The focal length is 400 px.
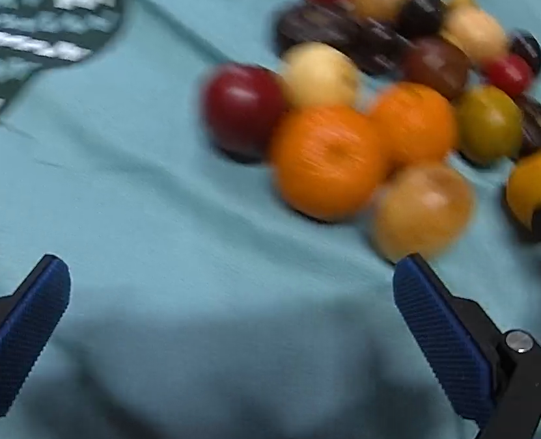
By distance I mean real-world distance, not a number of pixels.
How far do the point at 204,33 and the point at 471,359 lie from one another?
207mm

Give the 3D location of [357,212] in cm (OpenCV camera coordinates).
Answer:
(3.9, -0.2, 17.5)

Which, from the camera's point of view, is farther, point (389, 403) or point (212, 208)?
point (212, 208)

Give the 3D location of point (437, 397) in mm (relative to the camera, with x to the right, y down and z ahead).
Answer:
(70, 77, 147)

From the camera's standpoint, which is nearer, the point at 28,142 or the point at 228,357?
the point at 228,357

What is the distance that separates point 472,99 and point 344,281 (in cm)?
11.3

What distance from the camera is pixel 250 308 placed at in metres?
0.15

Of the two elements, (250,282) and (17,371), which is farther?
(250,282)

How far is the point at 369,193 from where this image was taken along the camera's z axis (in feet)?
0.50

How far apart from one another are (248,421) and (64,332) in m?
0.08

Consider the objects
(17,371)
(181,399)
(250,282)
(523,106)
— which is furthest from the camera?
(523,106)

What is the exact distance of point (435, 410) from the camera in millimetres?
144

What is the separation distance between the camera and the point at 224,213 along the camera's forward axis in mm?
169

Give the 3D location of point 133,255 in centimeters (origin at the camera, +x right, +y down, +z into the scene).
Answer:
(-5.5, 1.6, 15.7)

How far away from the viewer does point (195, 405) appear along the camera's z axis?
137mm

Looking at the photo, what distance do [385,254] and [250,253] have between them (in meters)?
0.06

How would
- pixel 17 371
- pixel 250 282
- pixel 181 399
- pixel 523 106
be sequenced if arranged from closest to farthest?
1. pixel 17 371
2. pixel 181 399
3. pixel 250 282
4. pixel 523 106

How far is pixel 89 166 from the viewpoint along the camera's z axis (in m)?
0.17

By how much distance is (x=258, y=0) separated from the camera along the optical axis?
0.23 metres

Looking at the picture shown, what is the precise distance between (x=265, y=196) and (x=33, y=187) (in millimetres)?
107

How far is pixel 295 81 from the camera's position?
0.558 ft

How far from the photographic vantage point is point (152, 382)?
13.8 centimetres

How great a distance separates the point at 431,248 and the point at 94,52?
198 mm
